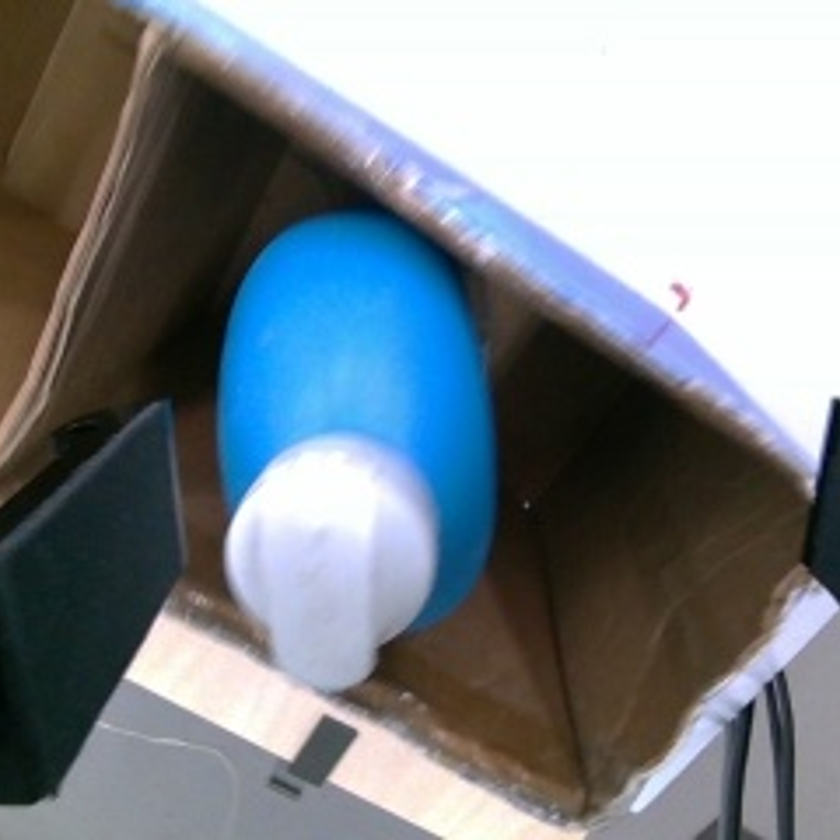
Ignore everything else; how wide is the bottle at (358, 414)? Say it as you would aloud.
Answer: five centimetres
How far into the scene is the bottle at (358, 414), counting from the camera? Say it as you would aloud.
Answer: thirteen centimetres
